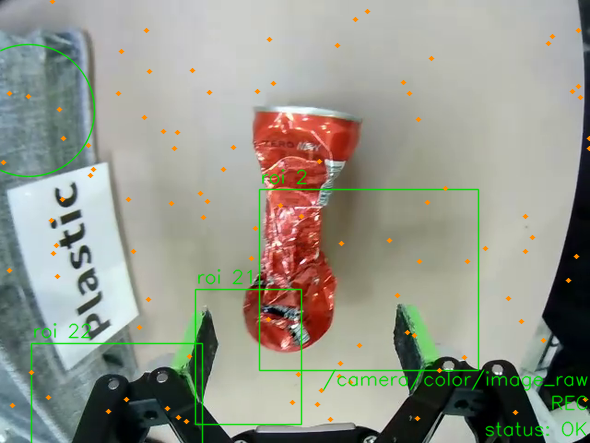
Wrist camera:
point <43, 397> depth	130 mm
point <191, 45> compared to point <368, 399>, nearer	point <191, 45>
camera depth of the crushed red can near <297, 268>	154 mm
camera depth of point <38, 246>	137 mm
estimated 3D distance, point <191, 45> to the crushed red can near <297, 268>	137 mm
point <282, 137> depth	136 mm
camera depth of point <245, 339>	224 mm
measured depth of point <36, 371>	128 mm
